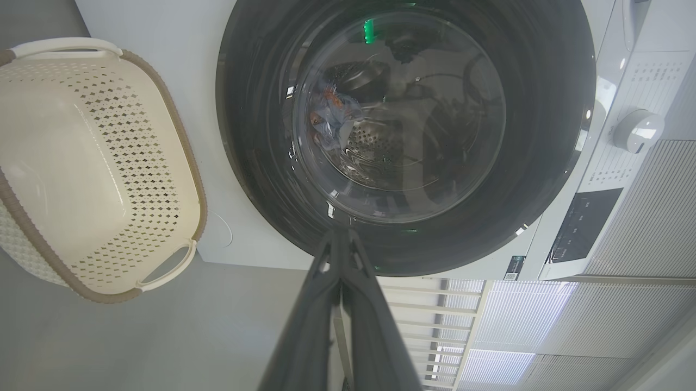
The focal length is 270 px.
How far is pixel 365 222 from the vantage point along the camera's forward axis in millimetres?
430

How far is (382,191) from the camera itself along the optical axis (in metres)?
0.427

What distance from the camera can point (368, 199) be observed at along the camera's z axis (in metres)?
0.429

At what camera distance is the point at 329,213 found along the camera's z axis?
1.394 feet

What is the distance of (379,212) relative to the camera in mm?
429
